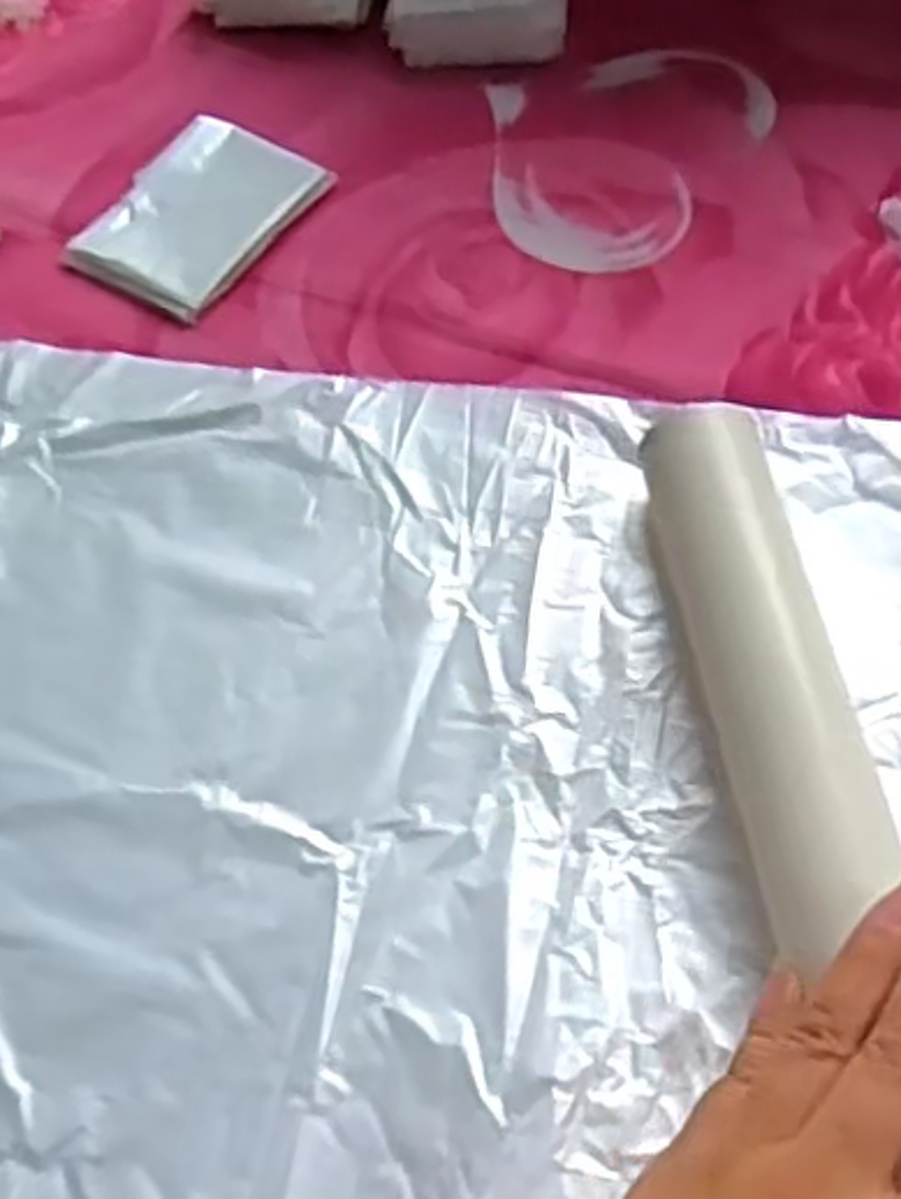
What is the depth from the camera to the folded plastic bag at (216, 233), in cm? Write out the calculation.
Edge pixels: (65, 259), (333, 176)
True span parallel to the image plane ≈ 10.6 cm
Apparent span = sqrt((333 - 65)^2 + (259 - 176)^2) = 281 px
Focal length ≈ 1310 px
Depth = focal length * true span / apparent span = 1310 * 10.6 / 281 = 49.4 cm
